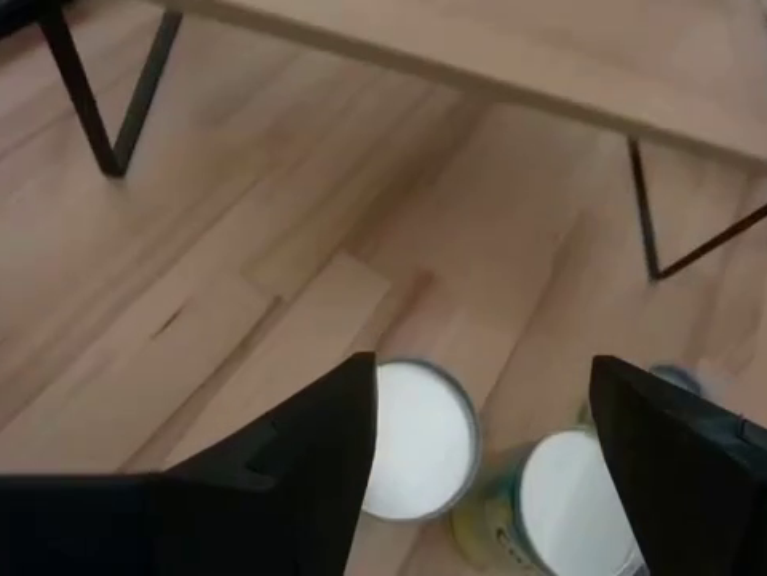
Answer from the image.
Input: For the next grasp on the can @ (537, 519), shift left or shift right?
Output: Right.
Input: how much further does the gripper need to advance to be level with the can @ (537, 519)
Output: About 0.07 m.
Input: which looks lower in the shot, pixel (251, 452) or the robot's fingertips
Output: Pixel (251, 452).
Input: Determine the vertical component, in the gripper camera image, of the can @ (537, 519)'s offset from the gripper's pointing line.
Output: Down: 0.11 m.
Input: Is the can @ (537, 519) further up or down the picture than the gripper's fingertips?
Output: Down.
